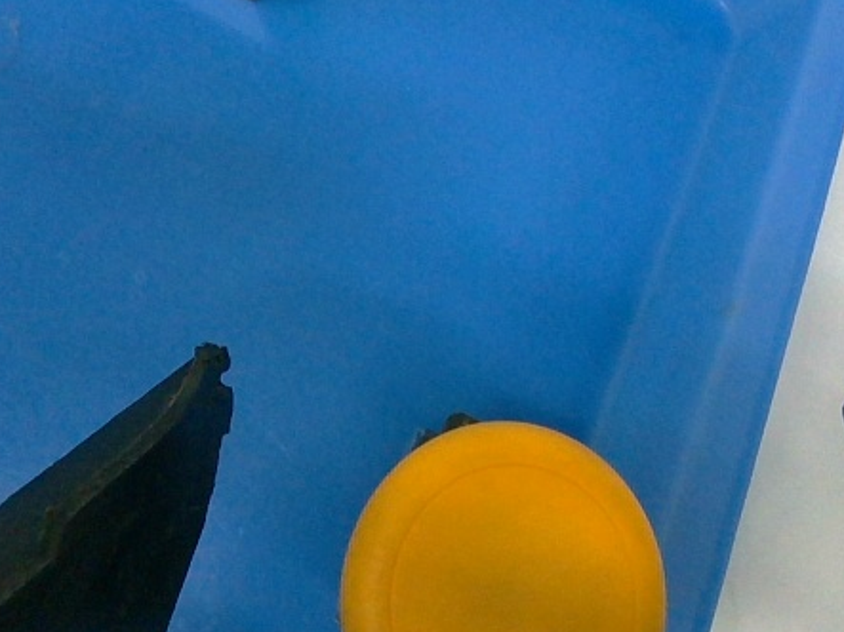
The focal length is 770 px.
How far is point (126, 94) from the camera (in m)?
0.18
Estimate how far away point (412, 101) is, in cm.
19.1
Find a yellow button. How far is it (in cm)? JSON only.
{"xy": [502, 541], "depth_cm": 8.8}
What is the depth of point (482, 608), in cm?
8.5
